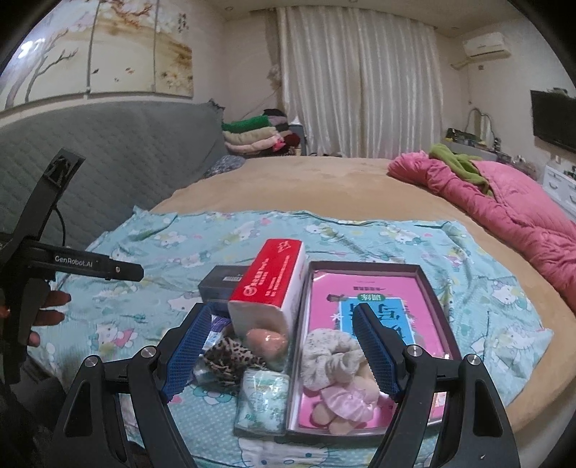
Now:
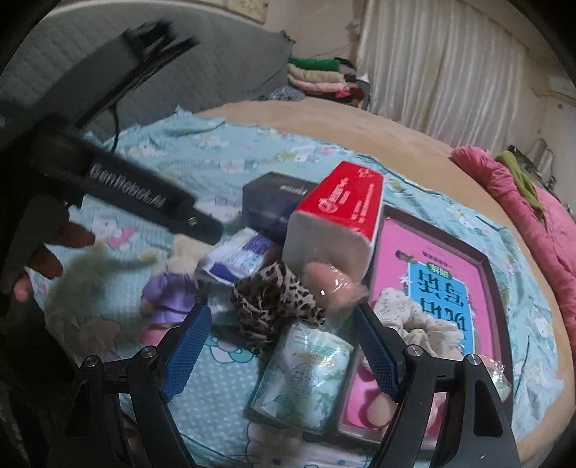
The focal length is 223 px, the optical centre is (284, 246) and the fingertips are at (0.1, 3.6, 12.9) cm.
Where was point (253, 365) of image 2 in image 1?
[232, 402]
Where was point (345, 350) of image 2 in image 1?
[283, 379]
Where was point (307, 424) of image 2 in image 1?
[269, 429]
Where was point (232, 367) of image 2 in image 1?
[219, 406]
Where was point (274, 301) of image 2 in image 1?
[230, 359]
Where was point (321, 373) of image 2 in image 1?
[269, 396]
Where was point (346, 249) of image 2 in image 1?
[268, 316]
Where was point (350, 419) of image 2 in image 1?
[302, 423]
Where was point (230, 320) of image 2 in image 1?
[211, 377]
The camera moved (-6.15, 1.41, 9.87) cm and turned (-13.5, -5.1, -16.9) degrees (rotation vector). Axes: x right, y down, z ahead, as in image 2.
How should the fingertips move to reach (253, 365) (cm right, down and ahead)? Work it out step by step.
In image 1: (232, 402)
Lens distortion: too large to triangulate
Depth by eye ≈ 16.3 cm
Right of the camera ≈ -2.5 cm
Down from the camera ≈ 9.8 cm
Offset = (right, down, depth) - fingertips = (-2.5, 9.8, 16.3) - (0.1, 3.6, 12.9) = (-2.6, 6.2, 3.4) cm
Between the fingers? no
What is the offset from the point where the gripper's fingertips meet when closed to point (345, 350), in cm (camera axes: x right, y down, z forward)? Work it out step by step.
In image 1: (283, 379)
Lens distortion: too large to triangulate
Depth by eye ≈ 15.0 cm
Right of the camera ≈ 4.6 cm
Down from the camera ≈ 7.8 cm
Offset = (right, down, depth) - fingertips = (4.6, 7.8, 15.0) - (0.1, 3.6, 12.9) = (4.5, 4.2, 2.1) cm
Between the fingers? no
